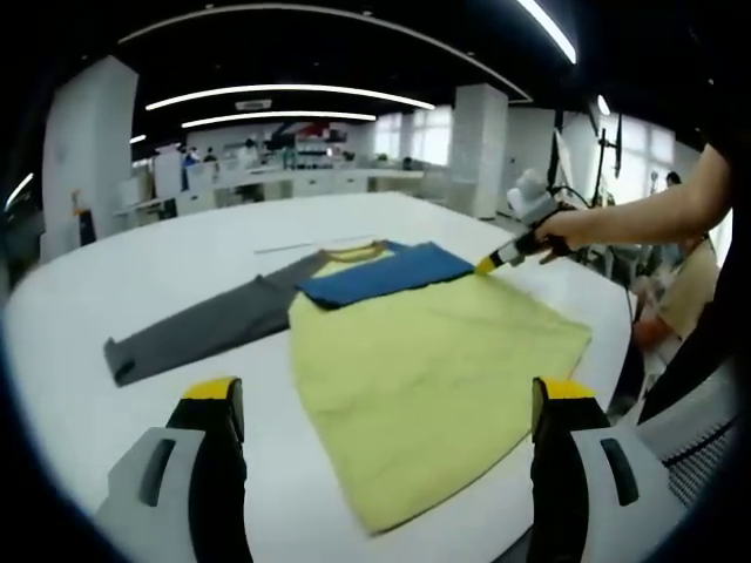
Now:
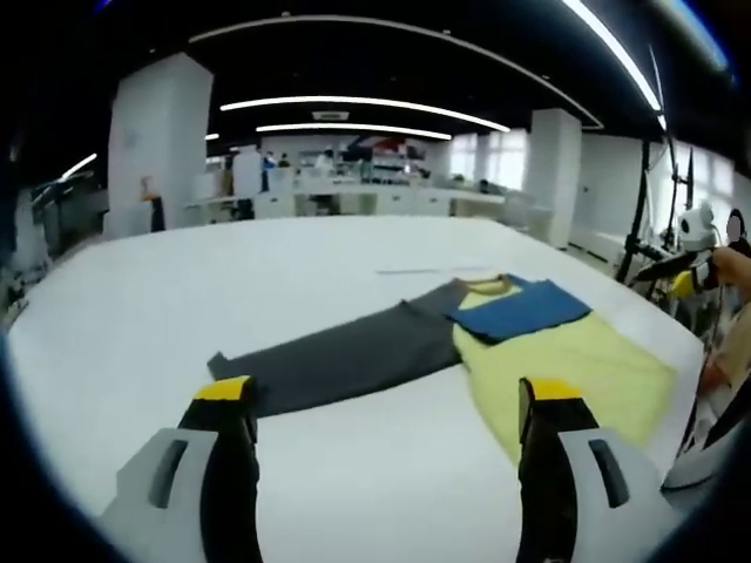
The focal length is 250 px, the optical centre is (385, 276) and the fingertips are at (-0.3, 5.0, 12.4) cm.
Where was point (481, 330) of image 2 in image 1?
[321, 296]
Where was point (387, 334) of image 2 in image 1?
[233, 307]
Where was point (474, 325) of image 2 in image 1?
[318, 292]
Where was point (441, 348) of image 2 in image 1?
[276, 316]
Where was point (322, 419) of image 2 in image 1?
[163, 382]
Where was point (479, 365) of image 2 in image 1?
[308, 329]
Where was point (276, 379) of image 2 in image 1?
[143, 352]
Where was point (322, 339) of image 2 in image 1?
[181, 316]
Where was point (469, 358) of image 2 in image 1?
[300, 322]
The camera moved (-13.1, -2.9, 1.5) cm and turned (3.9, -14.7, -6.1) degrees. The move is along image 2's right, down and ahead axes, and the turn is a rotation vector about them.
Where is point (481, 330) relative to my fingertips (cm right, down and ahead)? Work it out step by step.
Match in image 1: (321, 296)
Lens distortion: too large to triangulate
Depth ≈ 31.5 cm
Right of the camera ≈ 13.0 cm
Down from the camera ≈ 7.3 cm
From the fingertips = (right, down, depth) - fingertips = (13.0, 7.3, 31.5) - (-0.3, 5.0, 12.4) = (13.3, 2.3, 19.1) cm
Between the fingers? no
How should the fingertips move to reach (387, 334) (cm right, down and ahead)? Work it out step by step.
Match in image 1: (233, 307)
Lens distortion: too large to triangulate
Depth ≈ 31.2 cm
Right of the camera ≈ 0.3 cm
Down from the camera ≈ 7.5 cm
From the fingertips = (right, down, depth) - fingertips = (0.3, 7.5, 31.2) - (-0.3, 5.0, 12.4) = (0.6, 2.5, 18.8) cm
Between the fingers? no
